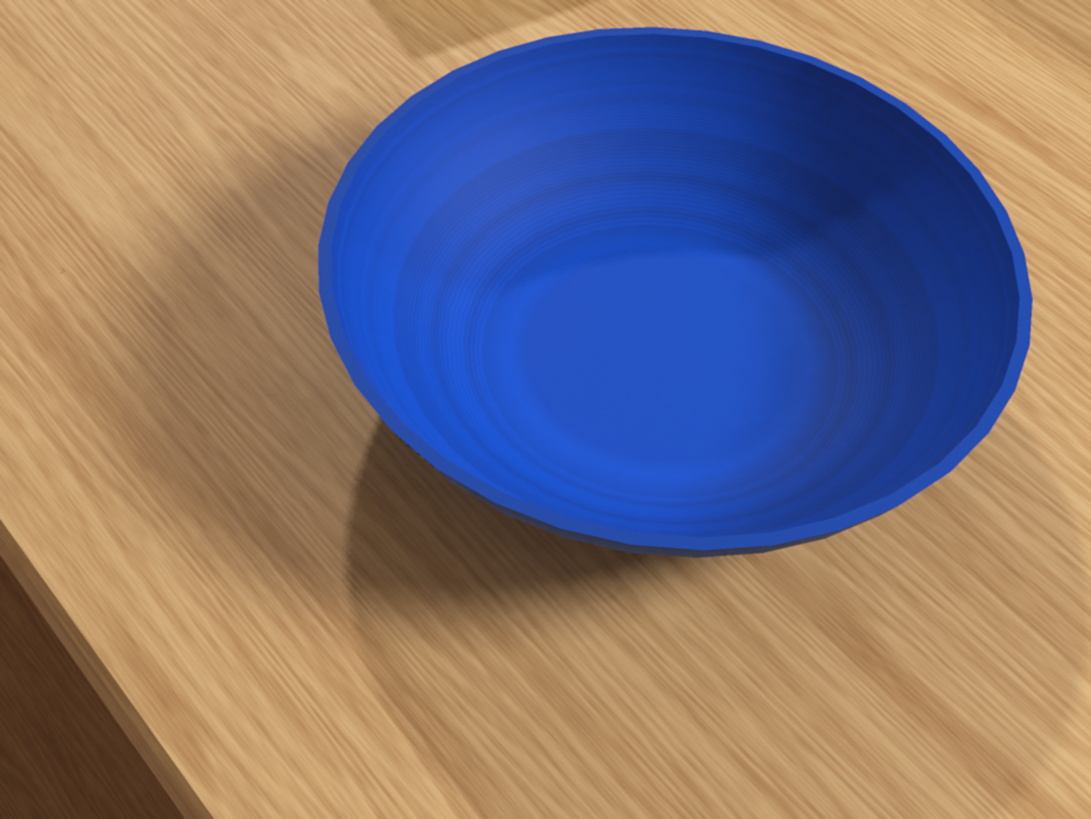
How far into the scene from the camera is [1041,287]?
40.1cm

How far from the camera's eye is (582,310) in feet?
1.264

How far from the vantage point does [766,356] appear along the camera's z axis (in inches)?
14.87

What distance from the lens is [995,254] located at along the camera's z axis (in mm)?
356

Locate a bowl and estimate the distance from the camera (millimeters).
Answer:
(675, 290), 391 millimeters

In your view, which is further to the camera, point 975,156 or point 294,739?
point 975,156

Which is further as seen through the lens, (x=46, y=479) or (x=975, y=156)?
(x=975, y=156)

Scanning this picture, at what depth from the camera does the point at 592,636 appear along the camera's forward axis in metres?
0.331

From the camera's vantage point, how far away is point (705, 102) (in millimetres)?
404

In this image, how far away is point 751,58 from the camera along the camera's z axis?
15.63 inches

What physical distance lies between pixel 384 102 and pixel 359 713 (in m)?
0.198

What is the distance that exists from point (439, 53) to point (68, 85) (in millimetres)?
111

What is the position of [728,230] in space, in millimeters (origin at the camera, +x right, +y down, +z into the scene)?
(50, -49, 402)

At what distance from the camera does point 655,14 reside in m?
0.469

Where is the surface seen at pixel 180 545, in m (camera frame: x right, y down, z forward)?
(-0.084, 0.031, 0.342)

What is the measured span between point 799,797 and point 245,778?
11.5 cm

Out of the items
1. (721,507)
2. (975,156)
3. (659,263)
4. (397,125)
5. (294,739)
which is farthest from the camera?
(975,156)

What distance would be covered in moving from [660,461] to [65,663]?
86.2cm
